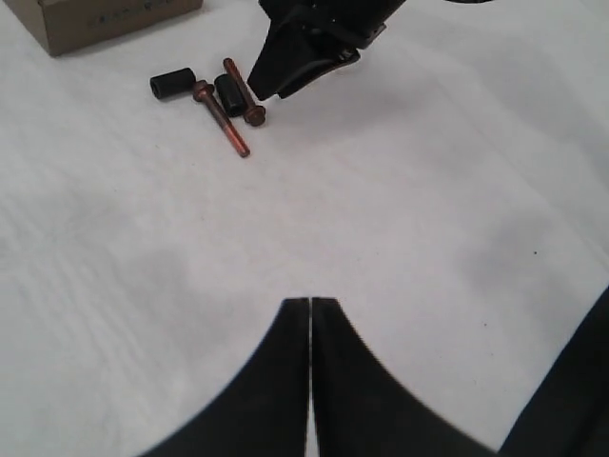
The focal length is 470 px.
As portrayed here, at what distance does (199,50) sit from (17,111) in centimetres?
15.7

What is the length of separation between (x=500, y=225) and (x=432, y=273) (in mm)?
100

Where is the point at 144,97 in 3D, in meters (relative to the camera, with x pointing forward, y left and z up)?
(0.385, 0.131, 0.090)

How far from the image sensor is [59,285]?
30.5cm

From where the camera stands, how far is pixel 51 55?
371 millimetres

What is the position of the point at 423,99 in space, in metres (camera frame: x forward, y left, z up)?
(0.491, -0.123, 0.113)

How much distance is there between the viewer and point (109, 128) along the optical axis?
14.28 inches

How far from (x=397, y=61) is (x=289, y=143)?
0.178m

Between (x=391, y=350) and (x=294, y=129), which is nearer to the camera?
(x=391, y=350)

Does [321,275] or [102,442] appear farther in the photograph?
[321,275]

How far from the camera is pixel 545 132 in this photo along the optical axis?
0.529m

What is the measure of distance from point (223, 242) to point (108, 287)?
8.3 cm

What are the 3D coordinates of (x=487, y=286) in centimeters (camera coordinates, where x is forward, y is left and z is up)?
(40.8, -15.7, -6.7)

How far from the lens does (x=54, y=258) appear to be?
0.310m

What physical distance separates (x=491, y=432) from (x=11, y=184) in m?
0.381

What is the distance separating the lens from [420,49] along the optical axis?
0.527 meters

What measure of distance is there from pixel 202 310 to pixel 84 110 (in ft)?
0.587

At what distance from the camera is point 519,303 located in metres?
0.409

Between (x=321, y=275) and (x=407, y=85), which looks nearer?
(x=321, y=275)

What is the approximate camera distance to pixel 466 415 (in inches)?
13.69

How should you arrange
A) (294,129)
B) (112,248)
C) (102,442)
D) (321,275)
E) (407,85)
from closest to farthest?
(102,442)
(112,248)
(321,275)
(294,129)
(407,85)

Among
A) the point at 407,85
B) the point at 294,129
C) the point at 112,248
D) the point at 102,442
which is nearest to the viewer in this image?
the point at 102,442

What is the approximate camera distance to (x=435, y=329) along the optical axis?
0.372 meters
